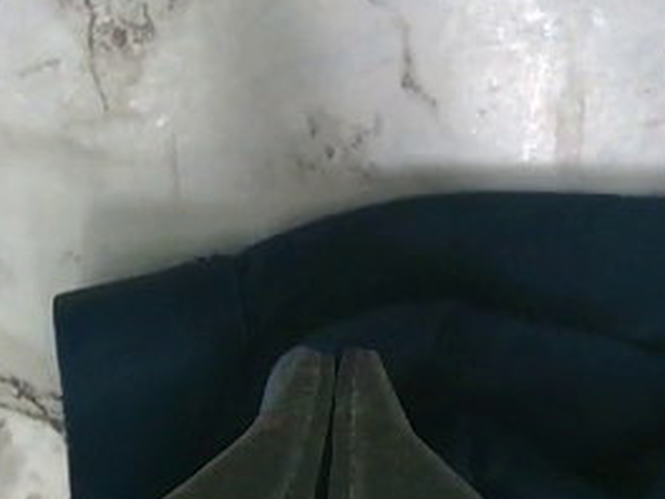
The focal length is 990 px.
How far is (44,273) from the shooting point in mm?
185

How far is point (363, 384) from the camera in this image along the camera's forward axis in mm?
124

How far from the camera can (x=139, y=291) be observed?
17.7 cm

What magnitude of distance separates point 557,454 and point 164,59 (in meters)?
0.098

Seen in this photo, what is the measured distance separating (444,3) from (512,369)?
0.212ft

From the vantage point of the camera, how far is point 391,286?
17.8 cm

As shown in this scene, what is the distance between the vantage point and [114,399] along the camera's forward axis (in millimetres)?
174

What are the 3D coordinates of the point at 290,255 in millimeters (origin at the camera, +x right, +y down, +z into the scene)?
(-7, 1, 179)

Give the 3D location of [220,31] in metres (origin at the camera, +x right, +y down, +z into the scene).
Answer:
(-0.018, -0.036, 0.164)

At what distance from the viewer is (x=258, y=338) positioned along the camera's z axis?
17.4cm

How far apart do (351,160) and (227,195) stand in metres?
0.023

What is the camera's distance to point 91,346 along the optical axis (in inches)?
6.82

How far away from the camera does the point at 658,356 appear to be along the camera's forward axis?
0.582 feet

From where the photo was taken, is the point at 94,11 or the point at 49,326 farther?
the point at 49,326

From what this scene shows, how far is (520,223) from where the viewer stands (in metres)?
0.179

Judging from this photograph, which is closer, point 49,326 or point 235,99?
point 235,99

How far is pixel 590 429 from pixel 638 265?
0.102 feet

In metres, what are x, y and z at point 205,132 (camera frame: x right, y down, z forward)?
(-0.022, -0.020, 0.173)

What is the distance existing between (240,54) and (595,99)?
0.063 meters

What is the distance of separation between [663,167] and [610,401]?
0.145 feet
